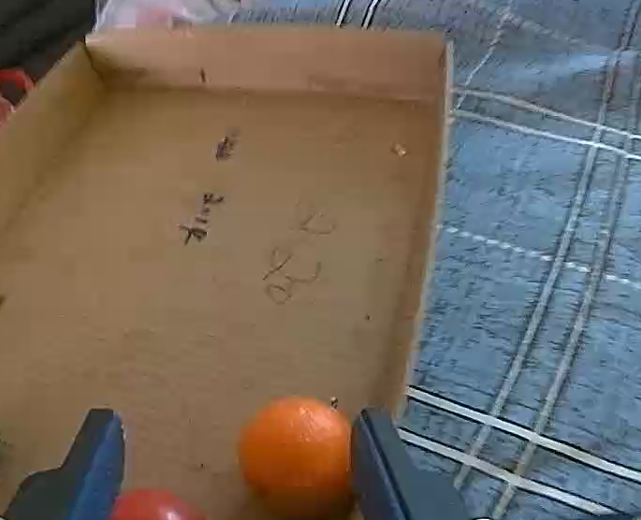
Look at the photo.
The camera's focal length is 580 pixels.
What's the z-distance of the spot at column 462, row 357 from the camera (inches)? 7.3
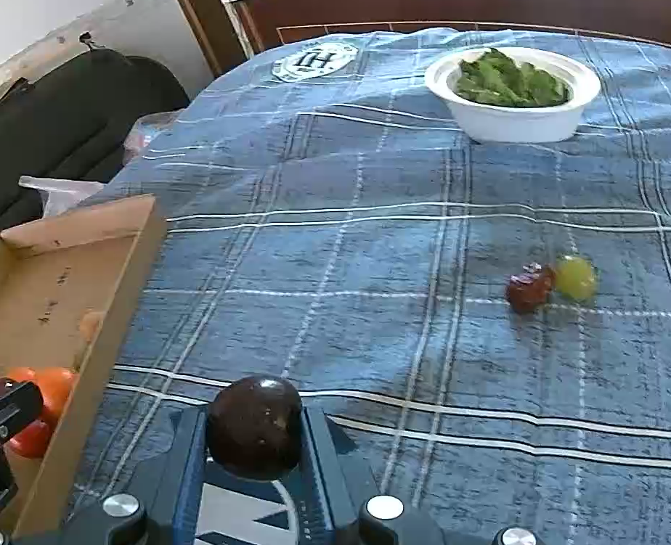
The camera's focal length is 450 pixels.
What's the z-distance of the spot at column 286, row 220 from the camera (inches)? 13.1
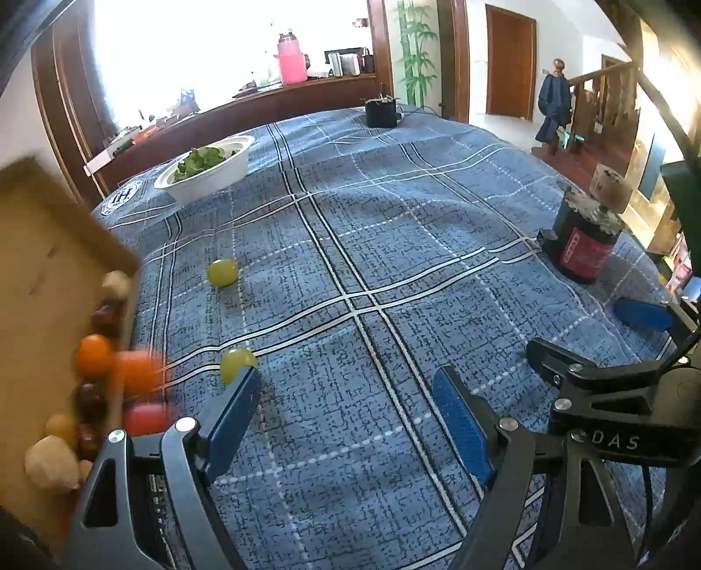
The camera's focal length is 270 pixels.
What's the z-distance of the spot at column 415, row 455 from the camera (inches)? 4.2
